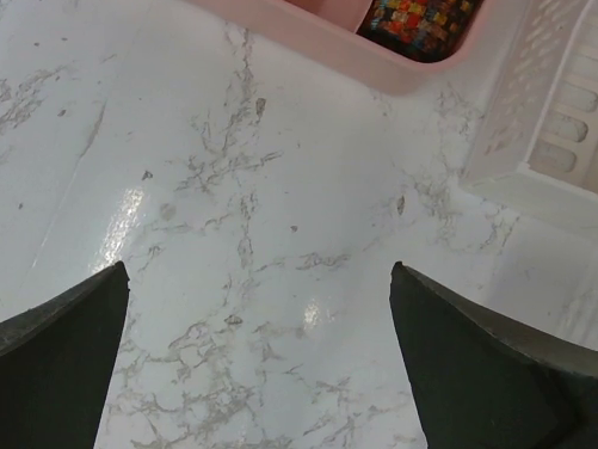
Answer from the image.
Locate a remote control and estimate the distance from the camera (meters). No remote control visible
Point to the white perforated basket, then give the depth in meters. [581, 82], 0.341 m
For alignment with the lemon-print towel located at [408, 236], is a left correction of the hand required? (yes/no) No lemon-print towel in this image
